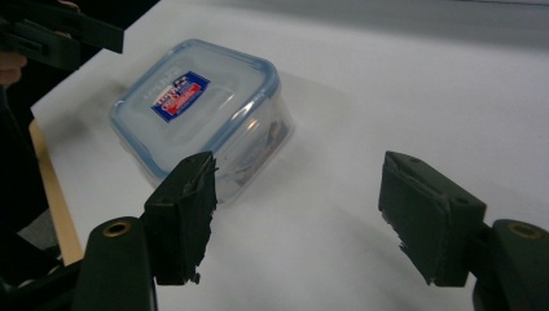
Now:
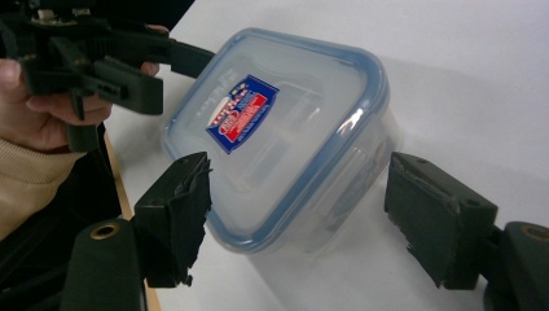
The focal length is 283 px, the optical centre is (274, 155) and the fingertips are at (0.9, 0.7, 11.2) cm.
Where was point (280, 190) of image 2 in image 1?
[202, 143]
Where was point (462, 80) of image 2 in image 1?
[333, 92]
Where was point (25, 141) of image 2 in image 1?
out of view
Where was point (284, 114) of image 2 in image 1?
[211, 97]
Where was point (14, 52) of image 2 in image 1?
out of view
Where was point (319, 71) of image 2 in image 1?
[238, 71]
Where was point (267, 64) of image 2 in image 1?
[203, 64]
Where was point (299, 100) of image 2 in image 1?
[222, 88]
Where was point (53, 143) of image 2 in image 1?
out of view
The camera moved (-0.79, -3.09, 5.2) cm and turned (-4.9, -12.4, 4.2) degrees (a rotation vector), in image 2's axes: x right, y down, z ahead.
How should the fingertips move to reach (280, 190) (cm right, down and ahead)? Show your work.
In image 1: (202, 143)
Lens distortion: small
Corrected for the turn = (202, 143) rotated by (4.9, 12.4, -4.2) degrees = (263, 122)
Shift in y = 122 - 190 = -68 px
Pixels from centre = 122 - 155 = -33 px
Depth = (focal length * move down - pixels from centre * move ahead) / shift = (283 * (-3.09) - (-33) * 5.2) / (-68) = (-874.47 - (-171.6)) / (-68) = -702.87 / (-68) = 10.3 cm
Right of the camera = (x - centre x) * depth / focal length = (280 - 274) * 10.3 / 283 = 0.2 cm
Down from the camera = (y - centre y) * depth / focal length = (190 - 155) * 10.3 / 283 = 1.3 cm
Offset = (right, down, depth) - fingertips = (0.2, 1.3, 10.3) - (0.9, 0.7, 11.2) = (-0.7, 0.6, -0.9) cm
If I closed now, would that point be between the fingertips? yes
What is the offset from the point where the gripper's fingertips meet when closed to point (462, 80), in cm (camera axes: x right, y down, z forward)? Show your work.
In image 1: (333, 92)
Lens distortion: small
Corrected for the turn = (333, 92) rotated by (4.9, 12.4, -4.2) degrees = (397, 53)
Shift in x = 397 - 462 = -65 px
Pixels from centre = 397 - 274 = 123 px
Depth = (focal length * move right - pixels from centre * move ahead) / shift = (283 * (-0.79) - 123 * 5.2) / (-65) = (-223.57 - 639.6) / (-65) = -863.17 / (-65) = 13.3 cm
Right of the camera ≈ 9.0 cm
Down from the camera ≈ -3.5 cm
Offset = (right, down, depth) - fingertips = (9.0, -3.5, 13.3) - (0.9, 0.7, 11.2) = (8.1, -4.2, 2.1) cm
If I closed now, would that point be between the fingertips? no
